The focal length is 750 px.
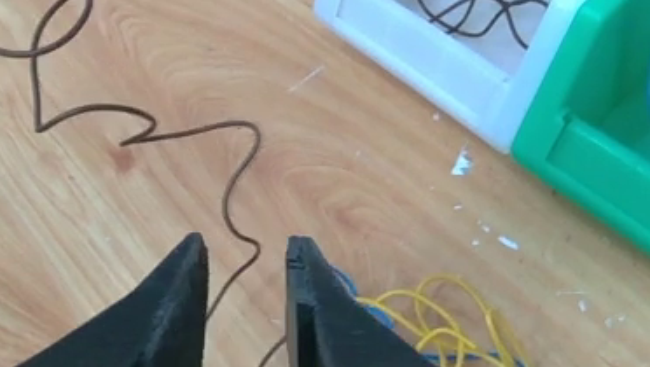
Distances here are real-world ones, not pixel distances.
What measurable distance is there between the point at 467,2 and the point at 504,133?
0.099m

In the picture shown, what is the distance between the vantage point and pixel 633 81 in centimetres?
32.2

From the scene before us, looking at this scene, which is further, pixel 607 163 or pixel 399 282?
pixel 399 282

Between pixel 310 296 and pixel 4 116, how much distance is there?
0.373 m

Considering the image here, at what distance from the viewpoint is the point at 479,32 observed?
0.365 meters

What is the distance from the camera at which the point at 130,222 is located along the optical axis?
37.1 cm

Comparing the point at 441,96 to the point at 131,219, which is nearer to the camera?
the point at 441,96

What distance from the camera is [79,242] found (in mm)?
374

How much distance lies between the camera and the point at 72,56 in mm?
434

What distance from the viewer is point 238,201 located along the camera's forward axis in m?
0.361

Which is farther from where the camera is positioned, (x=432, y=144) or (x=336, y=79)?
(x=336, y=79)

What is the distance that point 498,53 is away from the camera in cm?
35.7

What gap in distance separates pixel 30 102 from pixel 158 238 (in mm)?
133

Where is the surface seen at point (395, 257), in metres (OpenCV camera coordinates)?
(0.030, 0.032, 0.329)

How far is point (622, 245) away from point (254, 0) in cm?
23.1

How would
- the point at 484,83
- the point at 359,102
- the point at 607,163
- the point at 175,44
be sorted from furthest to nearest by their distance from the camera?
the point at 175,44 → the point at 359,102 → the point at 484,83 → the point at 607,163

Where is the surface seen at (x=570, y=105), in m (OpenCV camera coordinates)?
(0.092, -0.030, 0.289)

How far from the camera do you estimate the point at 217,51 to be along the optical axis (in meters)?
0.407

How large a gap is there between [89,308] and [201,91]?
0.126 metres

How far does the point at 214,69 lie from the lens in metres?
0.402

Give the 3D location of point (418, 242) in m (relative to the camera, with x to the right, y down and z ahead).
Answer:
(0.040, 0.025, 0.330)

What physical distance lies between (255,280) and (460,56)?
133 mm

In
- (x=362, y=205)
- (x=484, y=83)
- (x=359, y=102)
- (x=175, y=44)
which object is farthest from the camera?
(x=175, y=44)
